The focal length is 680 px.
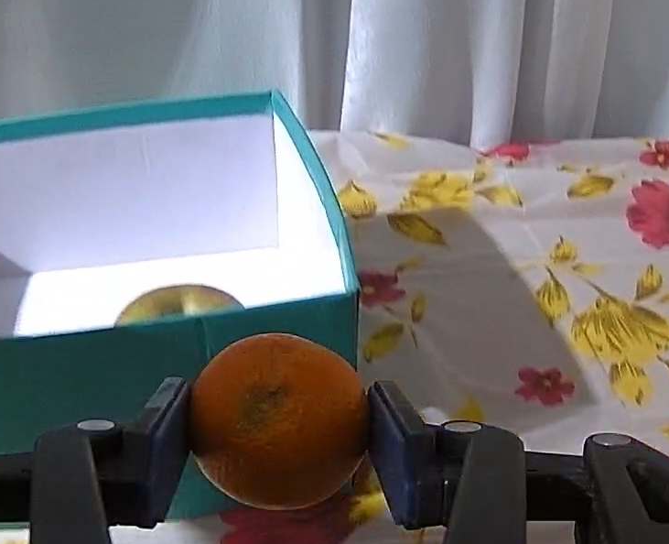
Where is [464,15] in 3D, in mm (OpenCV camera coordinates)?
(107, -204, 516)

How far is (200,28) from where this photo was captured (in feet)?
1.658

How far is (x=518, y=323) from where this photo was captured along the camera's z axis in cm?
38.2

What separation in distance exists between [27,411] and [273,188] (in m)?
0.235

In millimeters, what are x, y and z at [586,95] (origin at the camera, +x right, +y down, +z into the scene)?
(237, -160, 591)

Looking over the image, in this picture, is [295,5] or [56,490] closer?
[56,490]

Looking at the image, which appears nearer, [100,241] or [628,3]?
[100,241]

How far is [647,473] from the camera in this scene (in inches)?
3.21

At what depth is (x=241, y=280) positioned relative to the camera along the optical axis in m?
0.418

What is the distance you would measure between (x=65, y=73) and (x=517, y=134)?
15.46 inches

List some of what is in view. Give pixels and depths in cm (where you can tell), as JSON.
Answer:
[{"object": "golden-brown apple", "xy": [177, 304]}, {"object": "teal box", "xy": [48, 386], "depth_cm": 21.6}]

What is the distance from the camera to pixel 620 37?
1.871ft

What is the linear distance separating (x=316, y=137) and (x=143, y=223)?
0.167 metres

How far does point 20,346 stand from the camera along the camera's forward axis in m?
0.205

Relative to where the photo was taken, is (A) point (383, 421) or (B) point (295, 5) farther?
(B) point (295, 5)

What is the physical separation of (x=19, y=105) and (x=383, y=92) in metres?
0.298

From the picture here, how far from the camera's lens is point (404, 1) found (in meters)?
0.503

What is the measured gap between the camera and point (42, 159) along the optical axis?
1.239 ft
